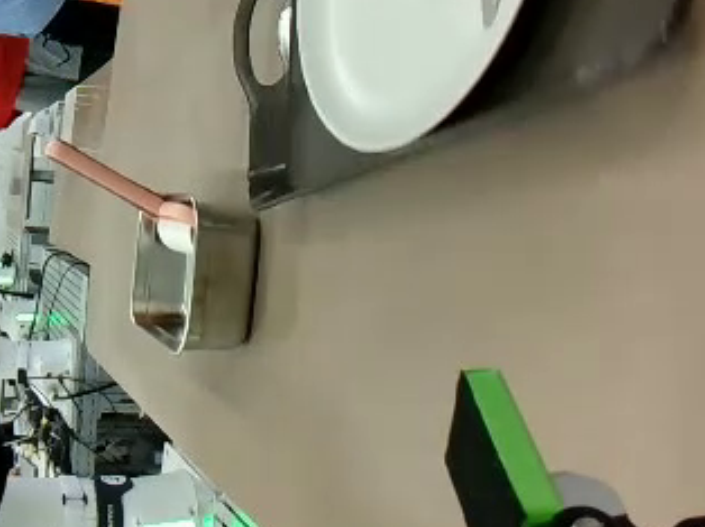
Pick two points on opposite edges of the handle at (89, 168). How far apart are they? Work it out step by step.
Actual span ≈ 11.0 cm
Edge pixels: (47, 144), (162, 210)
Span in pixels = √((162 − 47)² + (210 − 144)²) = 133 px
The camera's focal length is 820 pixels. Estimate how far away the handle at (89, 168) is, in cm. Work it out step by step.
Depth = focal length × actual span / span in pixels = 820 × 11.0 / 133 = 67.8 cm
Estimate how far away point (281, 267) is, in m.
0.596
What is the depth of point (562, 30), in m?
0.344
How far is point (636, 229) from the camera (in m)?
0.295
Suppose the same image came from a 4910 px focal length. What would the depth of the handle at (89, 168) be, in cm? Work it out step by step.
Depth = focal length × actual span / span in pixels = 4910 × 11.0 / 133 = 406.1 cm
